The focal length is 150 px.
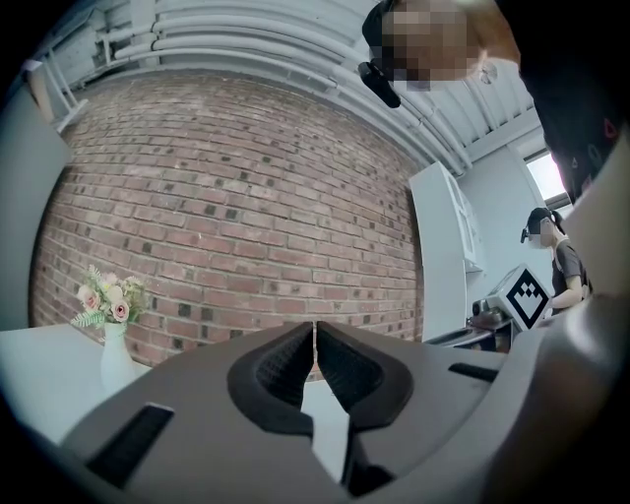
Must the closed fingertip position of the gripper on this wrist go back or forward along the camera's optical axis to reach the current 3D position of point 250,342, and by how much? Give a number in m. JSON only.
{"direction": "back", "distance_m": 0.043}

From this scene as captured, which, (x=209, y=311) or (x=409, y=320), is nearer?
(x=209, y=311)

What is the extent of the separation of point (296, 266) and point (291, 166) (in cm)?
48.0

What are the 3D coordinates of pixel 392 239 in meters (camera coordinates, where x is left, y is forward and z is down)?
(-0.470, 0.854, -0.065)

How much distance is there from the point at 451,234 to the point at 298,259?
88.5 cm

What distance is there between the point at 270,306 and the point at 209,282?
0.228 metres

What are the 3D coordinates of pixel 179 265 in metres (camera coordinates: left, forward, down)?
(0.462, 0.402, 0.051)

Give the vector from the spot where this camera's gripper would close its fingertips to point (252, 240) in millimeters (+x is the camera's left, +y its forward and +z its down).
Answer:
(241, 414, -89)

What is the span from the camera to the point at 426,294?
0.777 metres

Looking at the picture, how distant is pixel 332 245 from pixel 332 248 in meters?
0.014

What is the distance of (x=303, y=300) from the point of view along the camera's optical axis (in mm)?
556

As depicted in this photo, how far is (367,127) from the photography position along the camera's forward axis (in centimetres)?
112.0

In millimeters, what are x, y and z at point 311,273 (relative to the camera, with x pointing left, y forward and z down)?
(17, 594, 93)

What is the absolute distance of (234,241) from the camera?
497 millimetres

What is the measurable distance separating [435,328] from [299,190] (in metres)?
1.062

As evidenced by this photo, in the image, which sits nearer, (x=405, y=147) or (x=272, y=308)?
(x=272, y=308)

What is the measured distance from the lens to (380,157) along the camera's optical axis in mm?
1046

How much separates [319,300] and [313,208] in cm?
40.5

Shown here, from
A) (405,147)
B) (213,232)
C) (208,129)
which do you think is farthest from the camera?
(405,147)

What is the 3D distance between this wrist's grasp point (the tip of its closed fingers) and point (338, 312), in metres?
0.548

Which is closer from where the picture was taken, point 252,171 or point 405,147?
point 252,171

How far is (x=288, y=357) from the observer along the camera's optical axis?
71 millimetres

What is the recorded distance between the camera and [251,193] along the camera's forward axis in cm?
55.7

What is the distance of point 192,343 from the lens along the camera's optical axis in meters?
0.366

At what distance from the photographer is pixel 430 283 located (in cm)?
77.1

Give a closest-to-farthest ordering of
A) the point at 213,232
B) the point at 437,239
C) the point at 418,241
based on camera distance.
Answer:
the point at 213,232, the point at 437,239, the point at 418,241

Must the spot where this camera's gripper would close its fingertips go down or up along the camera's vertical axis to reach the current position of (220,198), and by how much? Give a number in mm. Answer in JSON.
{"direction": "up", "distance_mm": 254}
